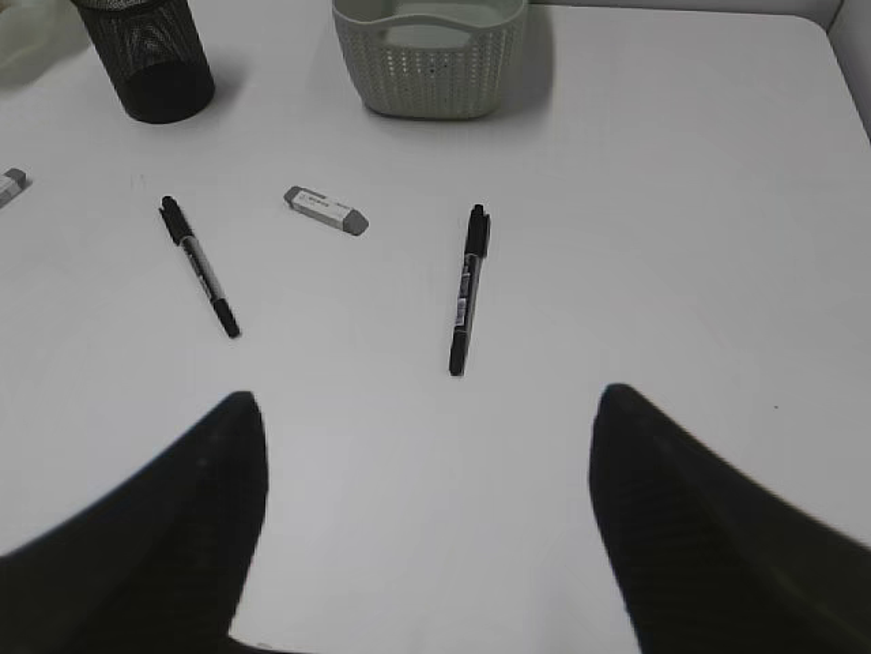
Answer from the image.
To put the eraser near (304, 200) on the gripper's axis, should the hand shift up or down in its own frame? down
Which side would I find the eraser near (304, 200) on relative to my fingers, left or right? left
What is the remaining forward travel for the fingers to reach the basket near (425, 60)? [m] 0.420 m
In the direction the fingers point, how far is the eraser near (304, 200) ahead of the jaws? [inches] 14.6 in
